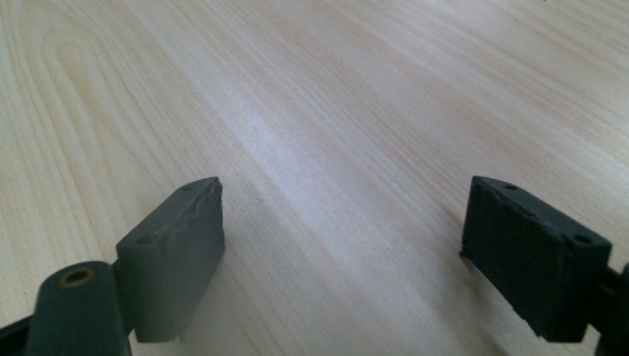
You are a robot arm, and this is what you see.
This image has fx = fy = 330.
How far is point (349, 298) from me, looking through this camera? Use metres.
~0.097 metres.
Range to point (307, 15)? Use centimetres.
~16.0 centimetres.
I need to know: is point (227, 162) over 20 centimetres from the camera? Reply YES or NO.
NO.
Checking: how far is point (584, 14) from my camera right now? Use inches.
~6.3 inches.
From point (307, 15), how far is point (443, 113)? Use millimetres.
~83 millimetres.
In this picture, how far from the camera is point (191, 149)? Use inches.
~4.8 inches.
